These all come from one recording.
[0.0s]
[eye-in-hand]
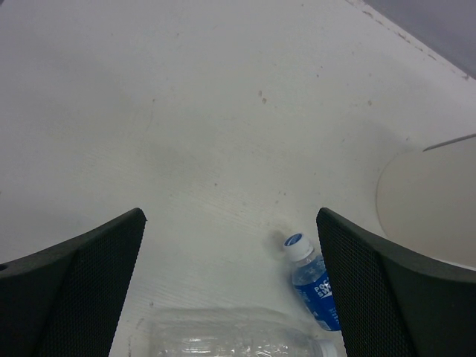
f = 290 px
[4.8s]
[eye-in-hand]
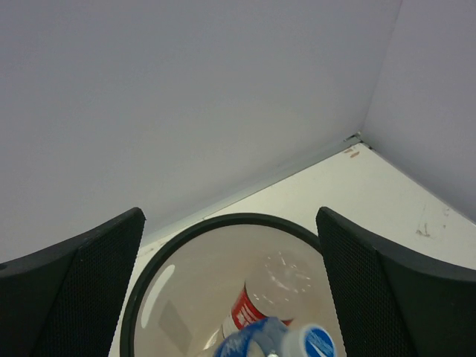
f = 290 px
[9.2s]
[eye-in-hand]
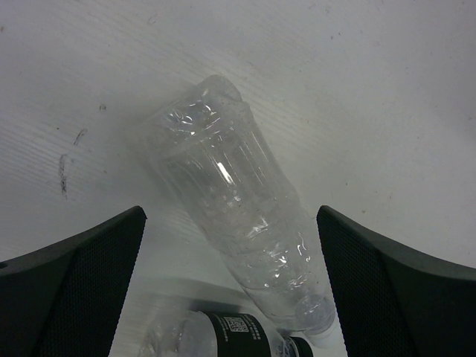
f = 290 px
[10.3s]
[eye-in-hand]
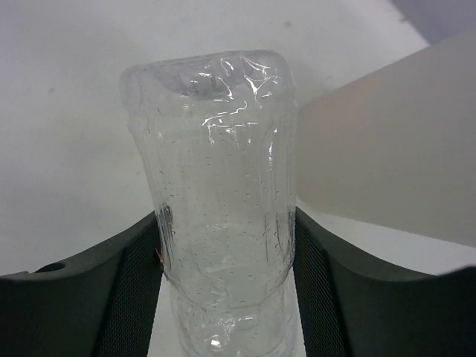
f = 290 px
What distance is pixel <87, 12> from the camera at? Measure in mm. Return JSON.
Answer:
{"value_mm": 265}
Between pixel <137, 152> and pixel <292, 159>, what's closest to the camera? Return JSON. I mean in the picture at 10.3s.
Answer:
{"value": "pixel <137, 152>"}
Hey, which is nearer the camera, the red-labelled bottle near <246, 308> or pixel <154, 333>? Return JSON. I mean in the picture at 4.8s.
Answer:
{"value": "pixel <154, 333>"}
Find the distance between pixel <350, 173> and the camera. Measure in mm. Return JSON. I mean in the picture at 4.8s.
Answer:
{"value_mm": 664}
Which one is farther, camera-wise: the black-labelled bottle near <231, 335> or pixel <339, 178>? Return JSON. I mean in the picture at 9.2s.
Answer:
{"value": "pixel <339, 178>"}
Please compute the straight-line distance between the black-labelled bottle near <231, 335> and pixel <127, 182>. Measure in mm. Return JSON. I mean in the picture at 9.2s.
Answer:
{"value_mm": 122}
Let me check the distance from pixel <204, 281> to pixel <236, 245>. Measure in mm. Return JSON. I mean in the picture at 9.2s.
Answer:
{"value_mm": 36}
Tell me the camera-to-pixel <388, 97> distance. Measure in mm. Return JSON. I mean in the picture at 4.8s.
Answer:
{"value_mm": 671}
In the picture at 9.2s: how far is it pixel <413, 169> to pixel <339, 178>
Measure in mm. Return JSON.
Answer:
{"value_mm": 76}
